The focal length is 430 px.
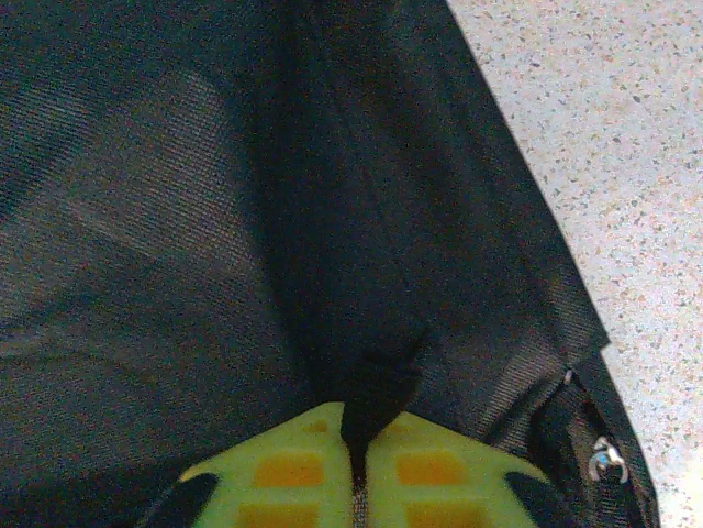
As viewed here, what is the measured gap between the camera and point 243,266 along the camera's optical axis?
12.9 cm

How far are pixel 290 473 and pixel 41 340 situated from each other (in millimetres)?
101

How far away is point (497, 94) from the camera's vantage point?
0.755ft

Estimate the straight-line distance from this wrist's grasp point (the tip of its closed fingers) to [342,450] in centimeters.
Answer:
2.3

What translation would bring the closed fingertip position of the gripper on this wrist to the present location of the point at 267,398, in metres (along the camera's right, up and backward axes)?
(-0.028, -0.006, -0.040)

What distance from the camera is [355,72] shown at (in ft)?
0.48

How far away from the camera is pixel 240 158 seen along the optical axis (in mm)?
129

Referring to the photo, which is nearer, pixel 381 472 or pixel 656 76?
pixel 381 472

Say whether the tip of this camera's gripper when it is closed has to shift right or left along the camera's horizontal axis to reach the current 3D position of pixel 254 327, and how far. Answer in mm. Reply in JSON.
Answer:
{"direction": "left", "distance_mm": 32}

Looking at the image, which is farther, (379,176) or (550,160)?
(550,160)

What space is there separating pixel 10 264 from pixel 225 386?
7.0 centimetres

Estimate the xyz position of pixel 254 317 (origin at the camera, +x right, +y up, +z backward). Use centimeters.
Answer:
(-3.0, -1.5, -13.1)

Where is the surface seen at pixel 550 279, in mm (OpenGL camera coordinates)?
(67, -4, -146)

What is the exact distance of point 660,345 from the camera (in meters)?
0.21

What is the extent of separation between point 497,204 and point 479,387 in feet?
0.20

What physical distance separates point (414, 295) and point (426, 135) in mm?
54

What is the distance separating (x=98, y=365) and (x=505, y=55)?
24.1 centimetres

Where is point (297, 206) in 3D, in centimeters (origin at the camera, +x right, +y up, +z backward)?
(-1.8, 2.0, -14.1)

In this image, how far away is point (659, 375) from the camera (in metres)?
0.21

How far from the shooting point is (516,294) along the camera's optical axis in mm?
145

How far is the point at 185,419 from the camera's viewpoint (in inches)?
5.20

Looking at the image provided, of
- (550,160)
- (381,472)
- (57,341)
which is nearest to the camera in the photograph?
(381,472)

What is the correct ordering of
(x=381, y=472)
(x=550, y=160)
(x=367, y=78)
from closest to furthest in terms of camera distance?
(x=381, y=472), (x=367, y=78), (x=550, y=160)

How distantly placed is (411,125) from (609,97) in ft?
0.50

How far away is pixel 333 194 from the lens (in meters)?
0.14

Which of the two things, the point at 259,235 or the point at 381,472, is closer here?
the point at 381,472

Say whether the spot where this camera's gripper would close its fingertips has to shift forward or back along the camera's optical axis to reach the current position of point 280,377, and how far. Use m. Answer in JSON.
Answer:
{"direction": "forward", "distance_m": 0.041}
